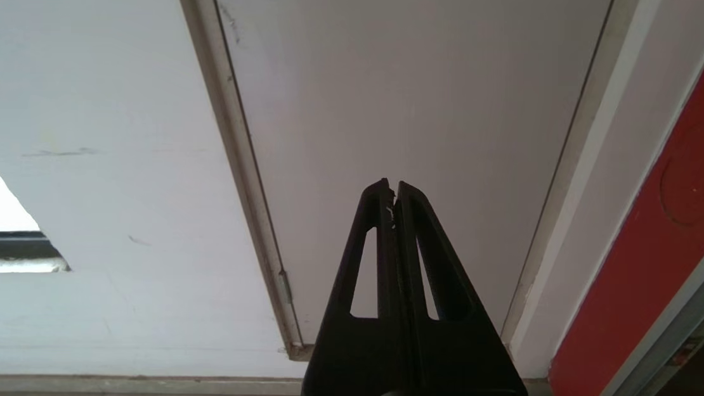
depth at the spot at (218, 348) (cm)	103.5
depth to the spot at (620, 154) (cm)	61.8
straight-line distance the spot at (620, 154) to the spot at (100, 63) (cm)	76.3
the spot at (421, 50) depth from viewpoint (cm)	56.6
